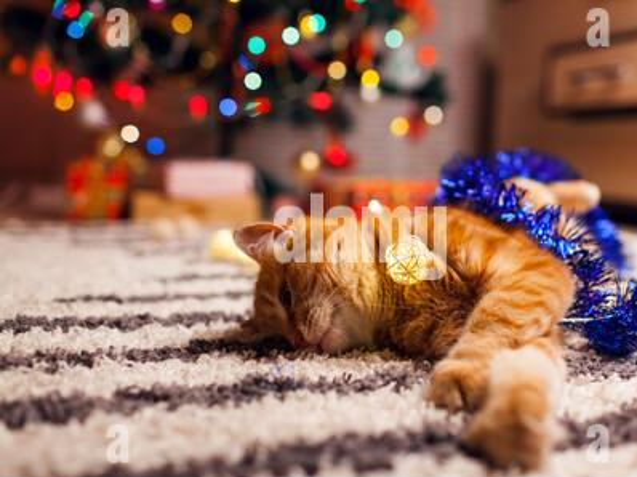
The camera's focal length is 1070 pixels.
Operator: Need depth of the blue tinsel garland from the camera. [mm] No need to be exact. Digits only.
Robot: 978
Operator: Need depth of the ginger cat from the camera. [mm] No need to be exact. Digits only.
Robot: 936
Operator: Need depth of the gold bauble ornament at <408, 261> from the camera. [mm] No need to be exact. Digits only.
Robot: 926
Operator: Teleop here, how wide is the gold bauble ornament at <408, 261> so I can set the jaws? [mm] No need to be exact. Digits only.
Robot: 43
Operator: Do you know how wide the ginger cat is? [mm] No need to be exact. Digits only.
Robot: 165
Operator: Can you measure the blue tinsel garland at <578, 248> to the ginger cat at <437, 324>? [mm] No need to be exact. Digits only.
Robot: 154
